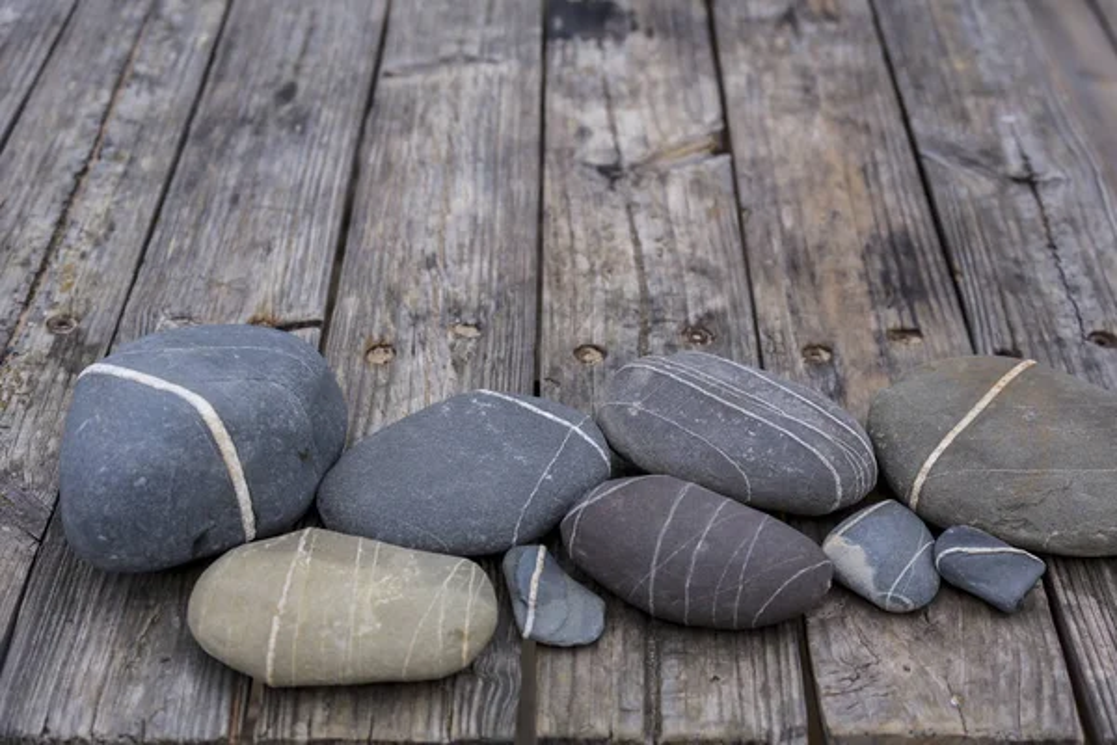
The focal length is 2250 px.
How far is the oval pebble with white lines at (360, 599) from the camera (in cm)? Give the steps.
Edge pixels: (185, 612), (498, 610)
True span ≈ 10.7 cm
Span in the image = sqrt((498 - 185)^2 + (612 - 610)^2) = 313 px
Depth = focal length * true span / span in the image = 2250 * 10.7 / 313 = 76.9 cm
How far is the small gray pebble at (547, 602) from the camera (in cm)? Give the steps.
Edge pixels: (510, 602), (604, 602)
True span ≈ 3.3 cm
Span in the image = 604 - 510 = 94 px
Depth = focal length * true span / span in the image = 2250 * 3.3 / 94 = 79.0 cm
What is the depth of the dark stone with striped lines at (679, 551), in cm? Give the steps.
Edge pixels: (573, 507), (813, 609)
True span ≈ 9.1 cm
Span in the image = sqrt((813 - 573)^2 + (609 - 507)^2) = 261 px
Depth = focal length * true span / span in the image = 2250 * 9.1 / 261 = 78.4 cm
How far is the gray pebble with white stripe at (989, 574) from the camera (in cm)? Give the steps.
Edge pixels: (935, 540), (1032, 589)
True span ≈ 3.9 cm
Span in the image = sqrt((1032 - 935)^2 + (589 - 540)^2) = 109 px
Depth = focal length * true span / span in the image = 2250 * 3.9 / 109 = 80.5 cm
